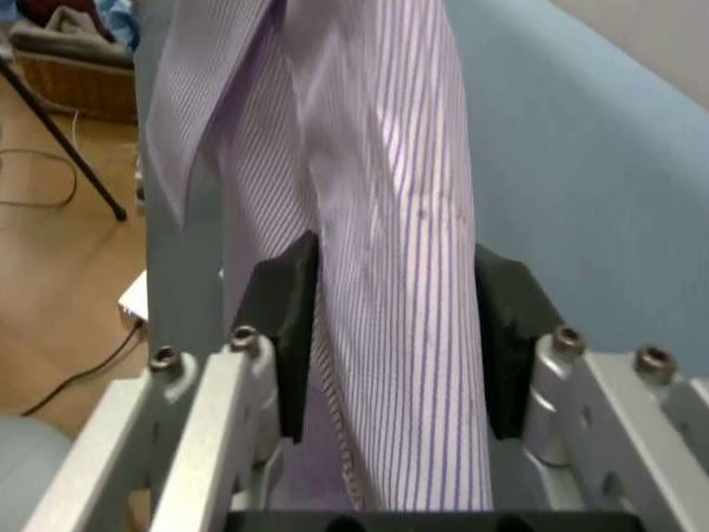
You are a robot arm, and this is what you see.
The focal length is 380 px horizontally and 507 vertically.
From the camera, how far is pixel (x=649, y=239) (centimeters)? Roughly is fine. 53 centimeters
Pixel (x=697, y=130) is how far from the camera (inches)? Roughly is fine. 20 inches
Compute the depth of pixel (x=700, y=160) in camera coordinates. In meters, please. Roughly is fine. 0.50 meters
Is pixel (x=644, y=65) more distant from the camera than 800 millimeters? no
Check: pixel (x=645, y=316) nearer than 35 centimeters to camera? no
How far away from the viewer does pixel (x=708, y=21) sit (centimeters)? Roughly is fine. 52 centimeters
